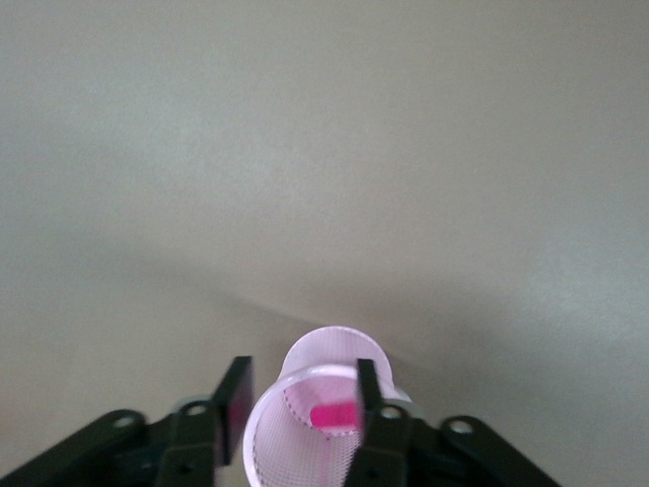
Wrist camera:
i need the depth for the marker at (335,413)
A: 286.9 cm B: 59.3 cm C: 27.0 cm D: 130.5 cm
C: 27.0 cm
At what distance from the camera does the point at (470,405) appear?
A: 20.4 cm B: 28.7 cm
B: 28.7 cm
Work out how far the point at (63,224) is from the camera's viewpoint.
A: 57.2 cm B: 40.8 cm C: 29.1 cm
C: 29.1 cm
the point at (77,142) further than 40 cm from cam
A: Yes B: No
B: No
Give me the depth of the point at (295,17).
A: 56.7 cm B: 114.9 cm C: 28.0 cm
C: 28.0 cm
